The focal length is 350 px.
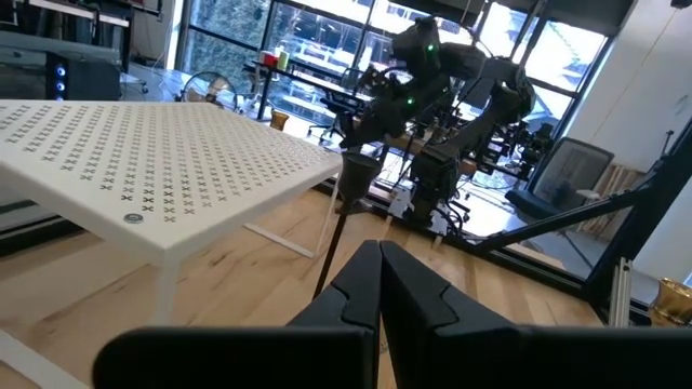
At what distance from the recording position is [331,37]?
4.535 metres

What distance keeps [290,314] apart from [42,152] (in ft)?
0.889

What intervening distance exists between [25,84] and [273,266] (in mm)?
4023

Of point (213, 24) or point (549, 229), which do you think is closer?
point (549, 229)

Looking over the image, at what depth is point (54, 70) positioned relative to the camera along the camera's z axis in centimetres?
290.2

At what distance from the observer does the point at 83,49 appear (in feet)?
10.515

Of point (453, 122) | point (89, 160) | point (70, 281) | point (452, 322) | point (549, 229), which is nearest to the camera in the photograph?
point (452, 322)

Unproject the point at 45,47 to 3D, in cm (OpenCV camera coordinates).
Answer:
(-263.1, -131.7, 302.1)

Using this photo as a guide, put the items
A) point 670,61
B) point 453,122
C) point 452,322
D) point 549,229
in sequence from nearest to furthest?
point 452,322 → point 549,229 → point 453,122 → point 670,61

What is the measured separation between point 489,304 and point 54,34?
4279mm

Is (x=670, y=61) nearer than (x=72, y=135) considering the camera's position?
No

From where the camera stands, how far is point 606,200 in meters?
0.641

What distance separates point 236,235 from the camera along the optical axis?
1.696 ft

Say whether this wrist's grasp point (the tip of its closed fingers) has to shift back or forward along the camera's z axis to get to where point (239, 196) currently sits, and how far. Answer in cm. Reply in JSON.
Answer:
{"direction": "forward", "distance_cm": 16.0}

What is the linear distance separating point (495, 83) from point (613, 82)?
4.553 metres

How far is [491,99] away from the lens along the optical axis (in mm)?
762

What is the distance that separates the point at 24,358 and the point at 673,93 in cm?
559.9

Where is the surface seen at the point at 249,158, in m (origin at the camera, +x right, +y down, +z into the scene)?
(-0.101, -0.041, 0.360)

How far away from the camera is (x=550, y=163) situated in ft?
11.041

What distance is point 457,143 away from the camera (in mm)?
714

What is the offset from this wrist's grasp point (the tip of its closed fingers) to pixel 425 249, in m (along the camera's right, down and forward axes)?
(0.141, 0.080, 0.572)

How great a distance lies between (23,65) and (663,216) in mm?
4336

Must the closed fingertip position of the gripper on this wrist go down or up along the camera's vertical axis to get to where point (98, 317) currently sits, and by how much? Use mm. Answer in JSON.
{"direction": "down", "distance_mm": 90}

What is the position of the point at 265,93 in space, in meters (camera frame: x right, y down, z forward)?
(-1.129, -1.434, 4.794)

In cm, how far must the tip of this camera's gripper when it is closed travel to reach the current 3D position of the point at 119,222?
16.2

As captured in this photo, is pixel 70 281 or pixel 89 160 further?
pixel 70 281

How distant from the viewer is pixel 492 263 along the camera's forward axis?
2.353ft
